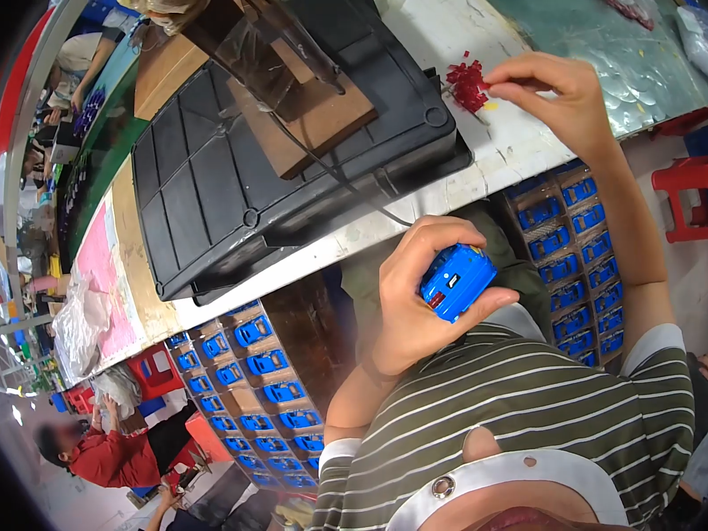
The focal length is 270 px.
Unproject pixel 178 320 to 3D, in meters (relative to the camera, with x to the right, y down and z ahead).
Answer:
(-0.337, 0.107, 0.435)

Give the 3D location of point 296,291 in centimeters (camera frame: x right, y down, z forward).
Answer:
(-14.2, 6.3, 65.6)

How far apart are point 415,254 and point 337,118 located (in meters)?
0.130

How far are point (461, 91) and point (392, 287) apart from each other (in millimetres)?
257

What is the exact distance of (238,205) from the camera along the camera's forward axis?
253mm

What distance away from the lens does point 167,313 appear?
1.461ft

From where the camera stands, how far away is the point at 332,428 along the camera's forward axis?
0.325 metres

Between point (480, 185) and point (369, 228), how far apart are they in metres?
0.138

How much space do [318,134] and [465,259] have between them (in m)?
0.153

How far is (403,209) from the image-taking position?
0.298 metres

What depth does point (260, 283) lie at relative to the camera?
371 mm

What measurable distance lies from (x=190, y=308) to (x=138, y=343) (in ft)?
0.998

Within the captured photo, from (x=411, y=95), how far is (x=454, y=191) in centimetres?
12.2

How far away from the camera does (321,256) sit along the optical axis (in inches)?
13.10

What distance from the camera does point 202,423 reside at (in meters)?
0.995

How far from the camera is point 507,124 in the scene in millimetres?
249

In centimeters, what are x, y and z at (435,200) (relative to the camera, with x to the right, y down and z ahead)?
(9.0, -7.2, 28.7)

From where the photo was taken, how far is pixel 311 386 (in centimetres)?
55.8
